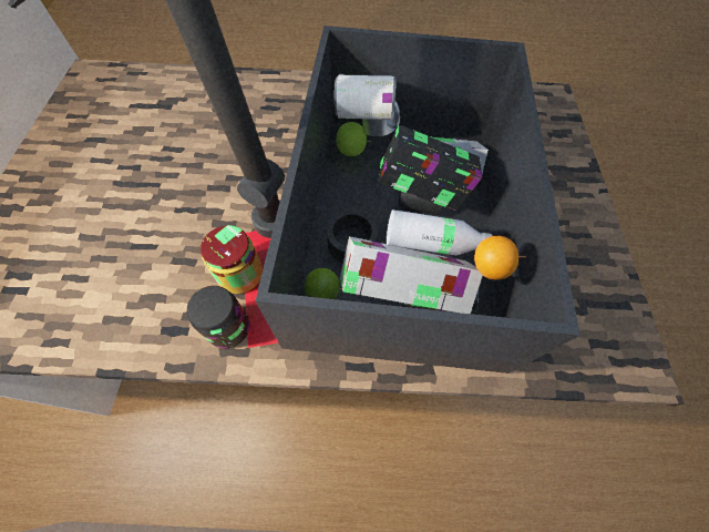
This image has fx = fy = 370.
1. Estimate how far from the lens the bottle @ (432, 233) is. Use centimeters.
57.1 cm
2. Can you measure the bottle @ (432, 233) to the box @ (429, 169) in centimeters?
13.5 cm
3. I want to know how far the spot at pixel (388, 115) is from the jar @ (232, 258). Use centimeters.
38.2 cm
4. Which lies at the greater depth: the jar @ (232, 258) or the spot at pixel (555, 135)?
The spot at pixel (555, 135)
